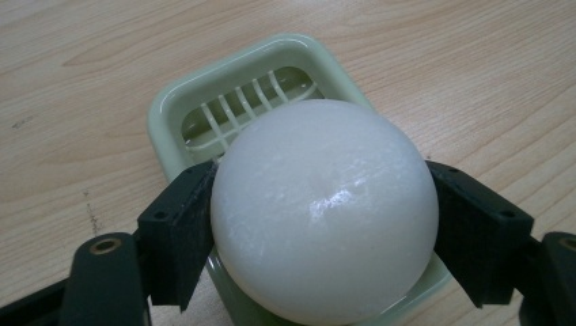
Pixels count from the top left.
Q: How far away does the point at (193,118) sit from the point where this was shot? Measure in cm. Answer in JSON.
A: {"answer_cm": 13.4}
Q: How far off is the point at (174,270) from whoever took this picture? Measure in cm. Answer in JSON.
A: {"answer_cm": 6.7}
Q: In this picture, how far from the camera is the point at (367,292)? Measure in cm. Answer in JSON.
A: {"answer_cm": 6.8}
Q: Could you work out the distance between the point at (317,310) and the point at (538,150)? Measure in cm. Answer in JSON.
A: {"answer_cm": 15.1}
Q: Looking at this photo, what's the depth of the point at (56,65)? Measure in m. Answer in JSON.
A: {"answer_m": 0.167}
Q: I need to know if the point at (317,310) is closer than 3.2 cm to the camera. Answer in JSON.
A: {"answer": false}
